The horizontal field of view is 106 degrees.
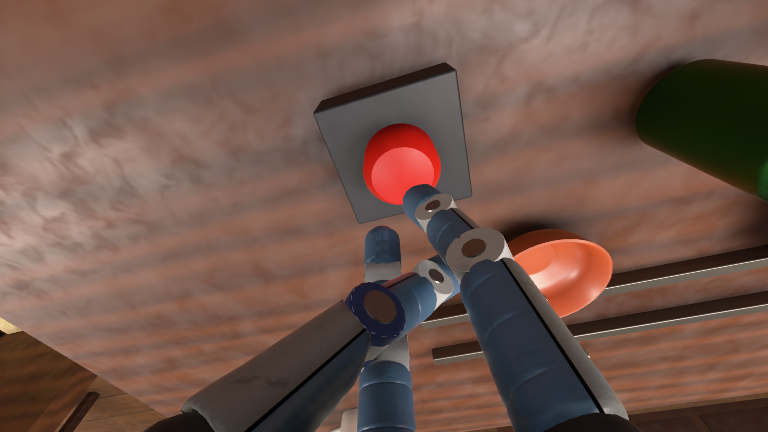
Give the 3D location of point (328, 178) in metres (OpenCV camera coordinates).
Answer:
(-0.051, -0.035, 0.269)

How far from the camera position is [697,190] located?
0.284 metres

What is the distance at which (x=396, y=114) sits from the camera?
201 mm

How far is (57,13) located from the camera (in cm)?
19.6

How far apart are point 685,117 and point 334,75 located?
0.794 ft

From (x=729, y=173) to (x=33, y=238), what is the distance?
588 millimetres

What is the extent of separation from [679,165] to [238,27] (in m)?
0.388

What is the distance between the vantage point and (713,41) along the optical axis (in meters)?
0.212

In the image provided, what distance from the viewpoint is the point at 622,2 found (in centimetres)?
19.8

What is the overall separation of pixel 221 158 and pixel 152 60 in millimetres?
81

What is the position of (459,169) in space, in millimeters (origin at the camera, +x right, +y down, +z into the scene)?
(59, -36, 226)

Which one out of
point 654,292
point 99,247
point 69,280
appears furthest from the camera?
point 654,292

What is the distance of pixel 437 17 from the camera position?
20.1 centimetres

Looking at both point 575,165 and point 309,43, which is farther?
point 575,165

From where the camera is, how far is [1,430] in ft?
1.860

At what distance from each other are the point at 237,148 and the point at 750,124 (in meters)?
0.340

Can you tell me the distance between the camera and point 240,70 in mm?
217

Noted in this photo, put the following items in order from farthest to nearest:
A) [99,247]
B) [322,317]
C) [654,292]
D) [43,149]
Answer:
[654,292]
[99,247]
[43,149]
[322,317]

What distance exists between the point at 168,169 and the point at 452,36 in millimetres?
263

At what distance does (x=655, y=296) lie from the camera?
37.3 centimetres

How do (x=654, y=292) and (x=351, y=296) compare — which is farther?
(x=654, y=292)

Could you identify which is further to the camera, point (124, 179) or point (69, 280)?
point (69, 280)

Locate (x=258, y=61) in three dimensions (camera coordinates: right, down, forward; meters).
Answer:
(-0.092, -0.114, 0.214)
